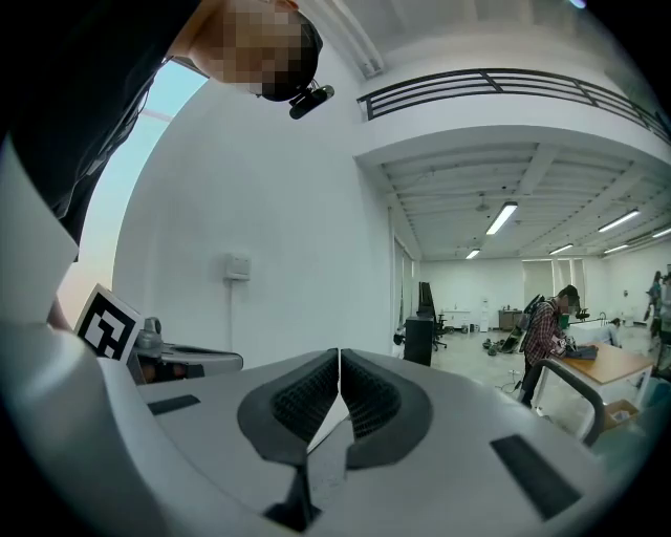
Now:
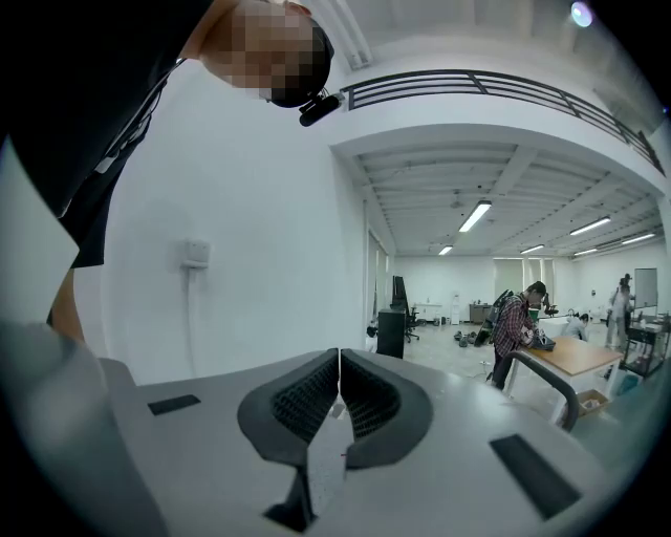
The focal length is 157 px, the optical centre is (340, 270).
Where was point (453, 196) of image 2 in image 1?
[478, 199]
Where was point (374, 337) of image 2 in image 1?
[401, 345]
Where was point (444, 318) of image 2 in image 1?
[472, 325]
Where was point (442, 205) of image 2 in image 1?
[468, 208]
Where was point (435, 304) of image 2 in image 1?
[463, 311]
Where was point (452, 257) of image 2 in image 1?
[479, 261]
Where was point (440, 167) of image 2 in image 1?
[464, 170]
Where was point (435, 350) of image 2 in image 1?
[463, 359]
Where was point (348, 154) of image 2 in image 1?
[372, 164]
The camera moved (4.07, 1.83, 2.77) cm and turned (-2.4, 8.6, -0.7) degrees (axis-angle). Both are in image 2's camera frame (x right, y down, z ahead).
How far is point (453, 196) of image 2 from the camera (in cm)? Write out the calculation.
In image 1: (478, 199)
Lens distortion: too large to triangulate
Depth ≈ 205.6 cm
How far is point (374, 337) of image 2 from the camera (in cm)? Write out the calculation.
In image 1: (401, 345)
Lens distortion: small
Without the rotation = (401, 345) rotated by (2.4, -8.6, 0.7) degrees = (374, 335)
Parallax in y = 335 − 337 = -2 px, too small to triangulate
Depth ≈ 302.3 cm
